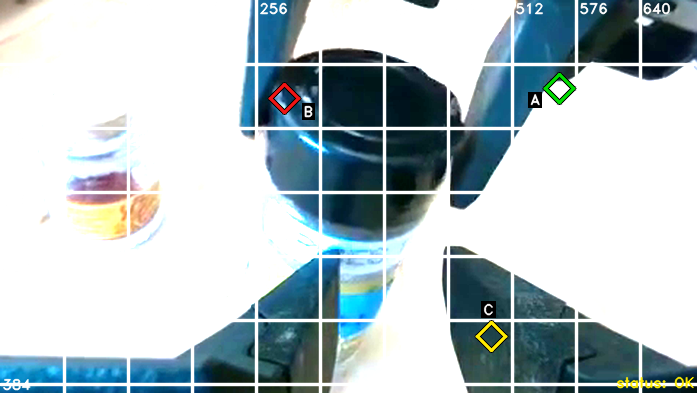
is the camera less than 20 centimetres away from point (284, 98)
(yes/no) yes
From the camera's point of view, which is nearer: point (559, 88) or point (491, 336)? point (491, 336)
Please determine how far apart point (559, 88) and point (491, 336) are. 32.7 centimetres
